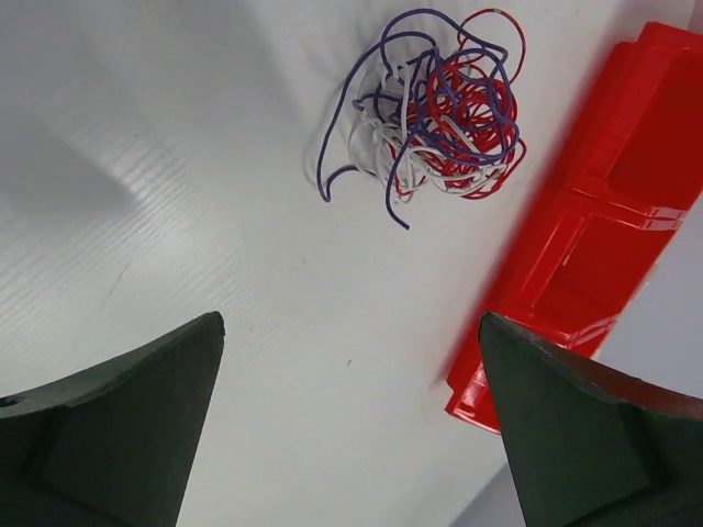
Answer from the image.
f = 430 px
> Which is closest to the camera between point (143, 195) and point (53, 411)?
point (53, 411)
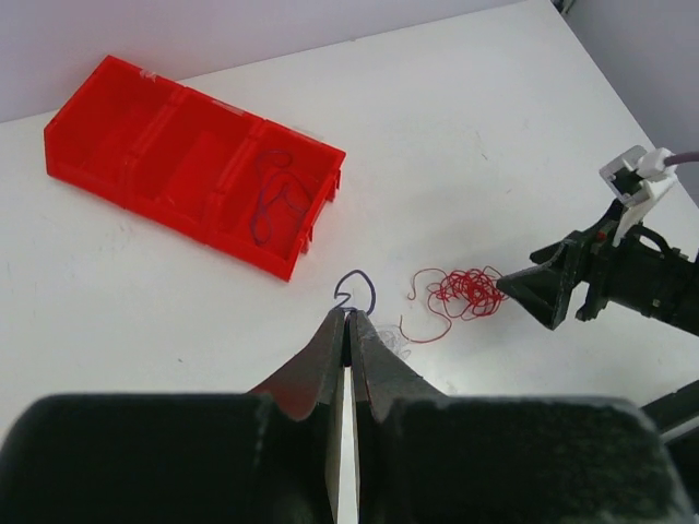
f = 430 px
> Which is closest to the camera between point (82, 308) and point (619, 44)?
point (82, 308)
